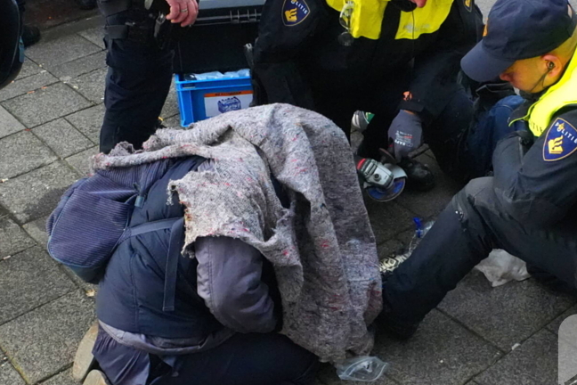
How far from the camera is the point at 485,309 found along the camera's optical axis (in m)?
2.97

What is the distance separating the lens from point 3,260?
328cm

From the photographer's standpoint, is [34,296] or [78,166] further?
[78,166]

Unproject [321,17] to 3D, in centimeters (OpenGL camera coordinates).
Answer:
(13, 66, -309)

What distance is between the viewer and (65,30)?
5128 millimetres

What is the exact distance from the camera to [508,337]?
2849 millimetres

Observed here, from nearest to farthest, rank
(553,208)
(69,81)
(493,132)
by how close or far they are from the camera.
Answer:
1. (553,208)
2. (493,132)
3. (69,81)

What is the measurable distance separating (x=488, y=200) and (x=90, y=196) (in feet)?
4.10

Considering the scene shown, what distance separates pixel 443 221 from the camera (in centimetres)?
276

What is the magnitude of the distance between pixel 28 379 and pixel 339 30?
167cm

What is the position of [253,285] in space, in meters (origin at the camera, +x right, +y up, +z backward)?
(-0.10, -0.26, -2.32)

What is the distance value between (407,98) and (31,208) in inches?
65.1

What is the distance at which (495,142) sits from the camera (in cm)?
343

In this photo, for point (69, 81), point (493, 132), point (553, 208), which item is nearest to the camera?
point (553, 208)

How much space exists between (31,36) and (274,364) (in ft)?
10.3

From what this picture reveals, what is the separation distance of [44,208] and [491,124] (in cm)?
192

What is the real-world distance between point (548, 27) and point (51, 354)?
75.7 inches

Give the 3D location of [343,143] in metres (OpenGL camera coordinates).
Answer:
(0.19, 0.17, -2.80)

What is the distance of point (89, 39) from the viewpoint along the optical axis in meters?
4.99

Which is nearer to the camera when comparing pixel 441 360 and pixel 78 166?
pixel 441 360

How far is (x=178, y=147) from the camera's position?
2.56 meters

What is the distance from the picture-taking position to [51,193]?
3.65 metres

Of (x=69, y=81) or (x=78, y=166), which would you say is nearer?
(x=78, y=166)
